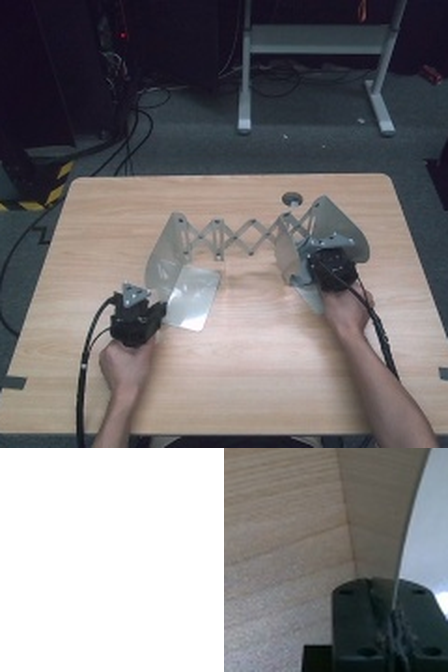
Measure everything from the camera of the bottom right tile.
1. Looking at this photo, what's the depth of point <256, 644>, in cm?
About 11.1 cm.
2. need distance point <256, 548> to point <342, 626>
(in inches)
About 1.9 in.
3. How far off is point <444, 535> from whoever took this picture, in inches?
About 5.4 in.
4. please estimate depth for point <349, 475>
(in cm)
About 13.1 cm.
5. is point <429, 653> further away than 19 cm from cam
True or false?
False.
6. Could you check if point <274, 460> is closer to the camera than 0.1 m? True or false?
False.
